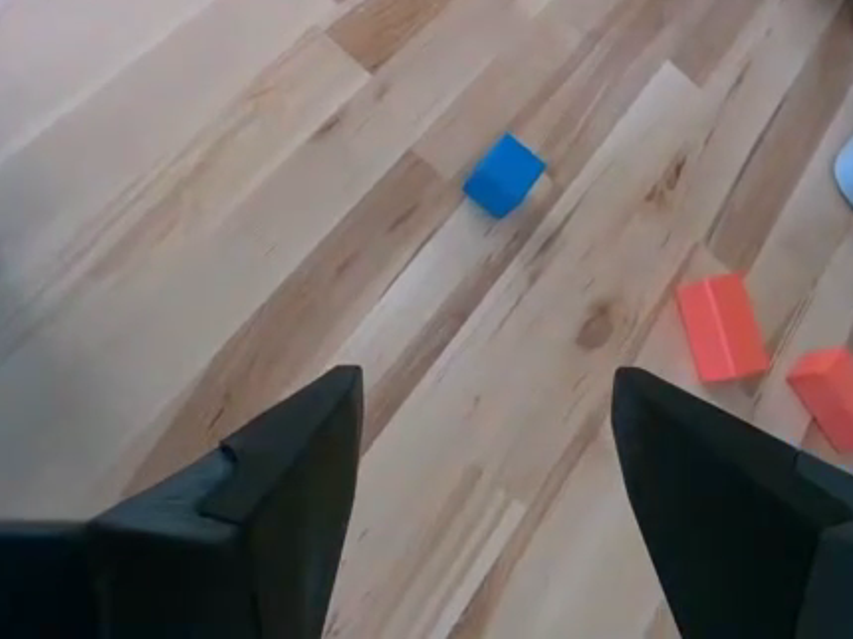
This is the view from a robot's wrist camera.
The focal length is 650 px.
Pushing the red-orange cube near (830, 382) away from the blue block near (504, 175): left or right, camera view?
right
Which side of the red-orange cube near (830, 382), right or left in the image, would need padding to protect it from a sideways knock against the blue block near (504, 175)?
left
